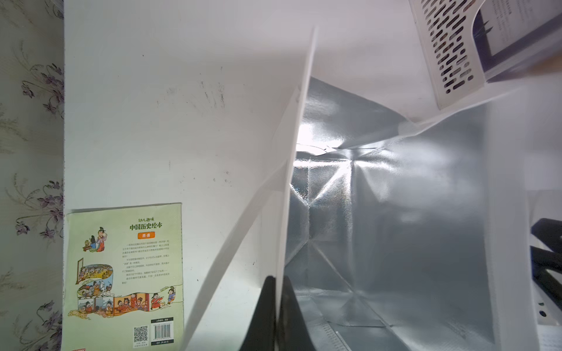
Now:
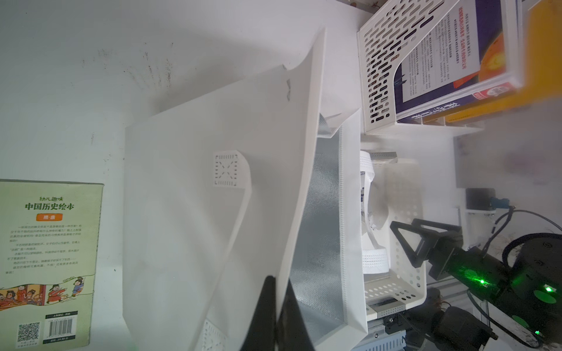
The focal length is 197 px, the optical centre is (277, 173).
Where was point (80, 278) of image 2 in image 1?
[172, 288]
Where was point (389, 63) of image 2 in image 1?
[461, 15]
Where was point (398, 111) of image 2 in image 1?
[486, 69]
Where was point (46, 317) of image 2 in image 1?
[151, 321]
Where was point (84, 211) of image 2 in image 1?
[169, 228]
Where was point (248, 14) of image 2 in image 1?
[284, 19]
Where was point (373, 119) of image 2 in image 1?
[449, 89]
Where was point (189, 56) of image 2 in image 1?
[237, 74]
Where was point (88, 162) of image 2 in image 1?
[169, 185]
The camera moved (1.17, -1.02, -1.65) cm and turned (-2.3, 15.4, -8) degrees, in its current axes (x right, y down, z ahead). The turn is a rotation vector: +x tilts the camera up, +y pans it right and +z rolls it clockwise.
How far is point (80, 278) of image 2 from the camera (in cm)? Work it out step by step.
Match in image 1: (172, 288)
Lens distortion: small, but non-square pixels can throw off triangulation
Estimated depth ≈ 30.4 cm
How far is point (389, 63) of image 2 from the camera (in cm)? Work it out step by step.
Match in image 1: (461, 15)
Lens distortion: small, but non-square pixels can throw off triangulation
Estimated depth ≈ 43.9 cm
